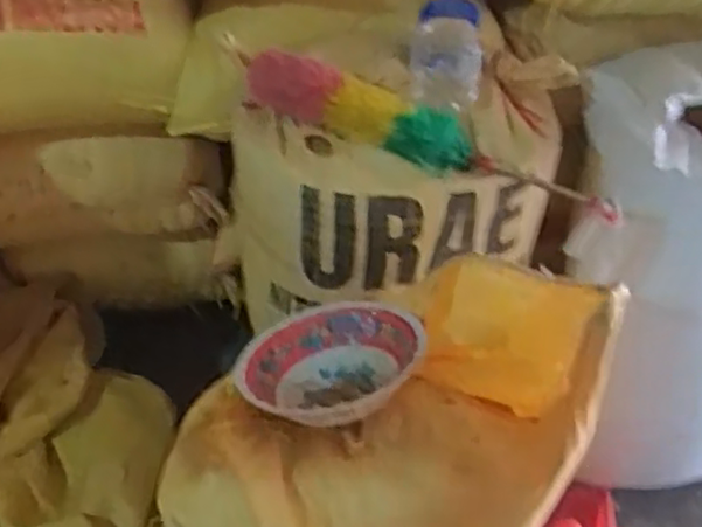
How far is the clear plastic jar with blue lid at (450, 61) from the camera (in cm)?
102.5
